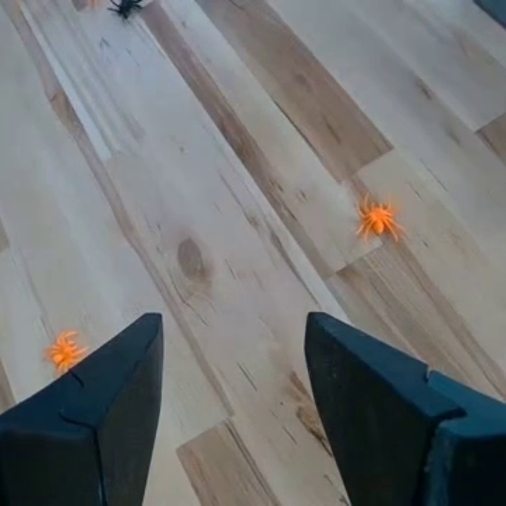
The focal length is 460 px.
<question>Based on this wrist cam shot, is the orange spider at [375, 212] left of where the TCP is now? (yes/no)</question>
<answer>no</answer>
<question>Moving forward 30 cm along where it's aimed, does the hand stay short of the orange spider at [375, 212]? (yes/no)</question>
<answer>no</answer>
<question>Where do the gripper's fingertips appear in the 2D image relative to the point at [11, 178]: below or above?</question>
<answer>below</answer>
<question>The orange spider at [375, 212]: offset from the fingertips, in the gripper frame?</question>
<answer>10.3 cm to the right, 2.2 cm down, 18.5 cm forward</answer>
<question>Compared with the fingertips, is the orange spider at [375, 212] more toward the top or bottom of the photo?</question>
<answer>top</answer>
